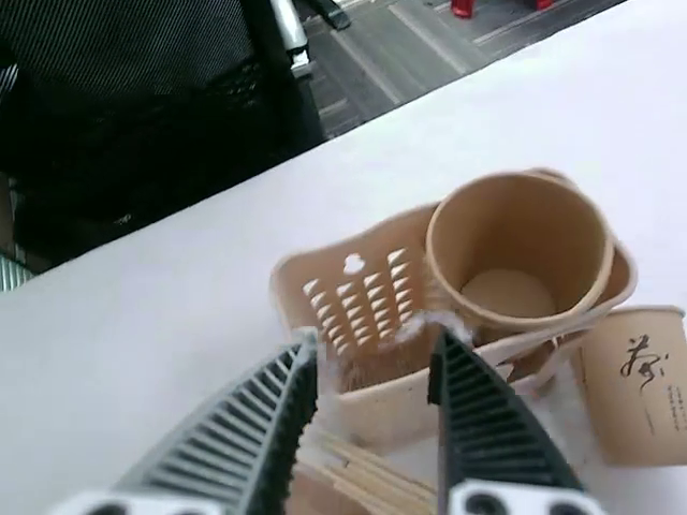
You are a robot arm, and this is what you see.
sensor-to-spot at 371,29 distance: 150 centimeters.
the spot at 327,60 rearward offset from the office chair seen at 130,107: 86 centimeters.
direct distance the spot at 371,29–the office chair seen at 130,107: 109 centimeters.
closest between the spot at 215,156 and the spot at 524,103: The spot at 524,103.
